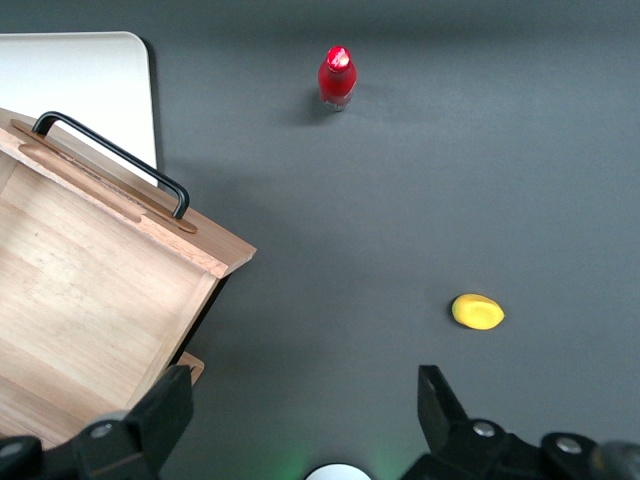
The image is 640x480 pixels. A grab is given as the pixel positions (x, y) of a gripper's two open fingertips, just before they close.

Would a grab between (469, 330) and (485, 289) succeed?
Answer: Yes

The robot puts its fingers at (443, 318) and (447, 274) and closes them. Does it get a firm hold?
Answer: No

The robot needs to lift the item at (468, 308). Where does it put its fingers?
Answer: [[461, 327], [486, 289]]

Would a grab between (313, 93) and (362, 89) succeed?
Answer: No

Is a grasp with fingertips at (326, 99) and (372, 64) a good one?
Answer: No

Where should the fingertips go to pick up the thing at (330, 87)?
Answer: [[316, 68], [360, 74]]

